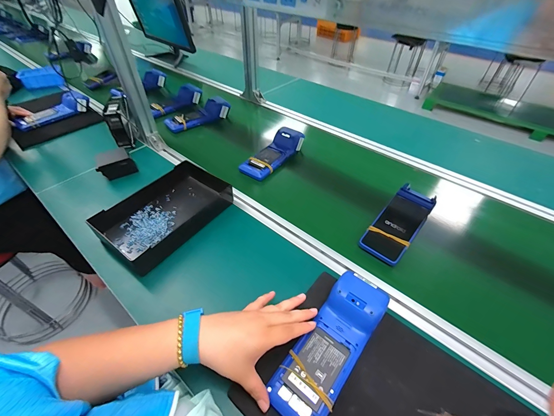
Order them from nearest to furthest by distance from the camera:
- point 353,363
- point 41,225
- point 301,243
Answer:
point 353,363
point 301,243
point 41,225

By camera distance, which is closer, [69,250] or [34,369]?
[34,369]

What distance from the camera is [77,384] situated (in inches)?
11.43

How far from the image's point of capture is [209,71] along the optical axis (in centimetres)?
155.2

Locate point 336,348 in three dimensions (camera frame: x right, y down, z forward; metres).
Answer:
(0.086, 0.203, 0.383)

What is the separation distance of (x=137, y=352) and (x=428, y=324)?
448mm

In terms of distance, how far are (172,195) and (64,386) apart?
0.42m

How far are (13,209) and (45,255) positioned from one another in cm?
62.3

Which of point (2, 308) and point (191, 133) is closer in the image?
point (191, 133)

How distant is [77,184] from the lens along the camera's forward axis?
669 millimetres

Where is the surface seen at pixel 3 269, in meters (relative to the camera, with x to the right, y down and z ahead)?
(-1.175, 0.267, 1.141)

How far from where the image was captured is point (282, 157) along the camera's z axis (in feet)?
2.46

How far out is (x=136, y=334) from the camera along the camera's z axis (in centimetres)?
33.5

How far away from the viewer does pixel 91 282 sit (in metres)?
1.26

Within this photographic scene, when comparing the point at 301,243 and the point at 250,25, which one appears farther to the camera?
the point at 250,25

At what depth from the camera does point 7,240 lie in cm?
82.2

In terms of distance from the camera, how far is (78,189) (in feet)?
2.18

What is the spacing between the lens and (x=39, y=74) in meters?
1.09

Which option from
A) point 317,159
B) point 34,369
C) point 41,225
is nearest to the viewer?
point 34,369

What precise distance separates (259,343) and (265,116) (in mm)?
994

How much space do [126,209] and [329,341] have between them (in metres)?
0.49

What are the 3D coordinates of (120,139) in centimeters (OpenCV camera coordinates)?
(-45.7, -20.0, 77.5)

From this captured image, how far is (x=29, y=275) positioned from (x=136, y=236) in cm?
111.8
